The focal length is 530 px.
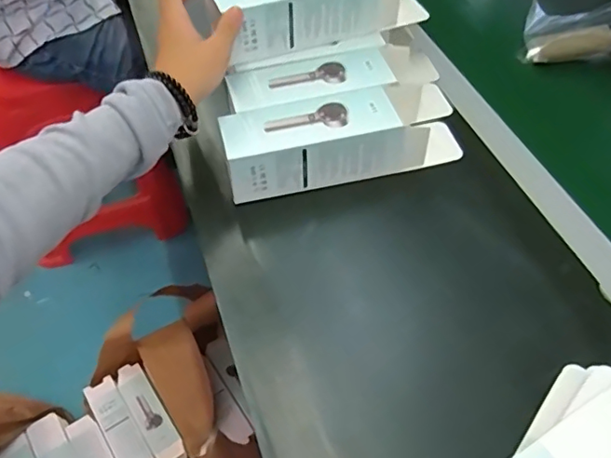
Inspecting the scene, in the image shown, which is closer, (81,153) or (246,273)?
(81,153)

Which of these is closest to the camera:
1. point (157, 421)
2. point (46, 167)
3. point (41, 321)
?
point (46, 167)

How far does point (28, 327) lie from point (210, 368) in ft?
1.65

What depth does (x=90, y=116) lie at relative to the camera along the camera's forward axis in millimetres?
400

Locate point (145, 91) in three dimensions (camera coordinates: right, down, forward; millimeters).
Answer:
(-126, -108, 421)

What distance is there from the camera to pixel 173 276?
4.436ft

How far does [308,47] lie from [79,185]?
0.933ft

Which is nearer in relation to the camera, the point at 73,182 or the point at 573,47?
the point at 73,182

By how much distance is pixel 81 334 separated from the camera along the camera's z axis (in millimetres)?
1321

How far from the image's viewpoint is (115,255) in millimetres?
1336

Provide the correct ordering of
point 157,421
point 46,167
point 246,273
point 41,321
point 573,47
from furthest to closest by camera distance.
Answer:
point 41,321, point 157,421, point 573,47, point 246,273, point 46,167

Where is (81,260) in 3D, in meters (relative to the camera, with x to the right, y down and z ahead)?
(-0.553, 0.077, 1.317)

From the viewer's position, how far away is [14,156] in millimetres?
358

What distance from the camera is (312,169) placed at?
19.50 inches

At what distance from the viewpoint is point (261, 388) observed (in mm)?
397

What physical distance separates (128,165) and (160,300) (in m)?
0.74

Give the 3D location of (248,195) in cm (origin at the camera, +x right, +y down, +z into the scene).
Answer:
(-5.4, -3.1, 50.0)

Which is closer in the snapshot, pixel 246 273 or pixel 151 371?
pixel 246 273

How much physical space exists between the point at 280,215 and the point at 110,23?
2.234 feet

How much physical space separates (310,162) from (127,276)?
98.6 cm

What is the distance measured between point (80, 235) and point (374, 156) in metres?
1.00

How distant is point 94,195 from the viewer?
1.309 feet

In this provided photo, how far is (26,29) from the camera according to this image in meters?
0.95
